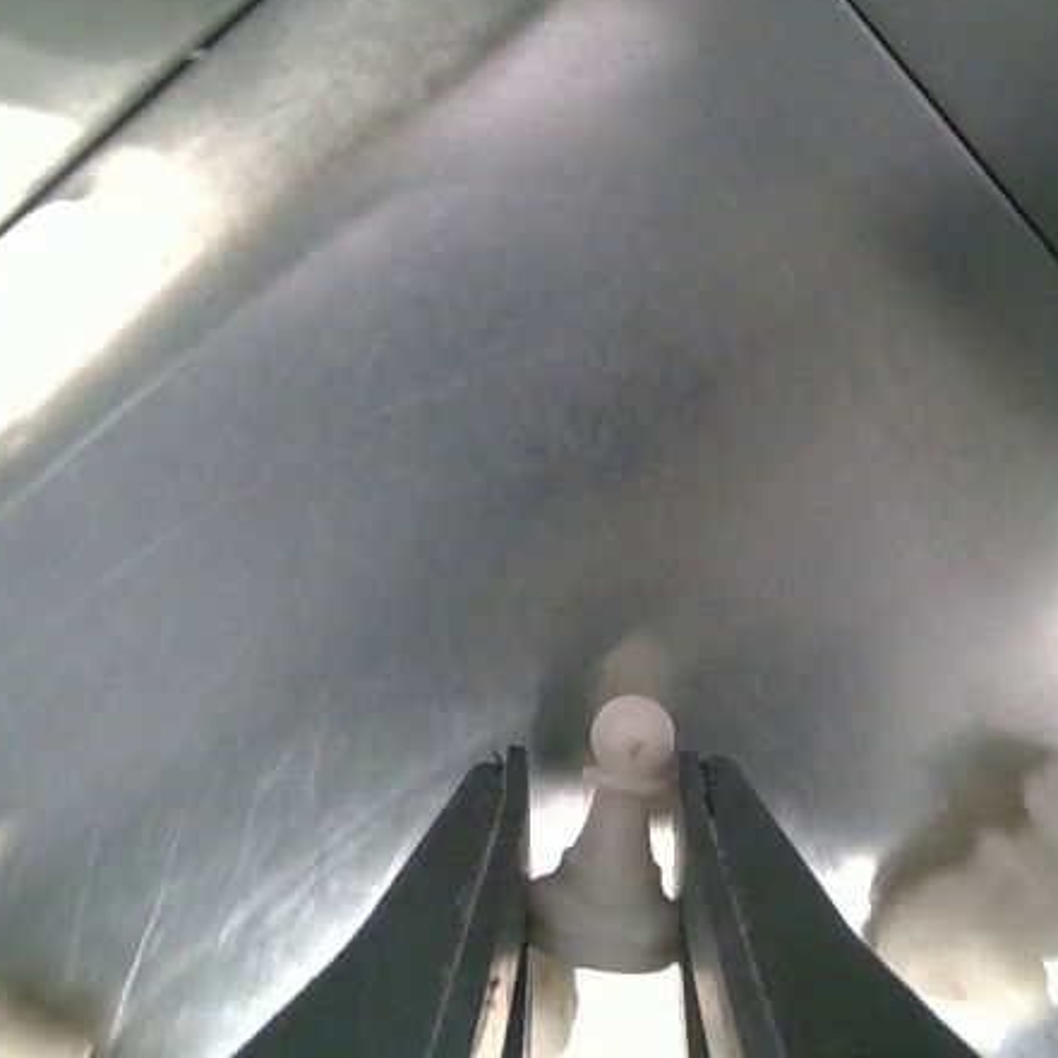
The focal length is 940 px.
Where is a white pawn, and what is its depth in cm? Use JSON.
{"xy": [600, 912], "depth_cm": 8.5}
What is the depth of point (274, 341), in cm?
10.5
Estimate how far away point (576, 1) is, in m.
0.101
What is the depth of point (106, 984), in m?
0.109
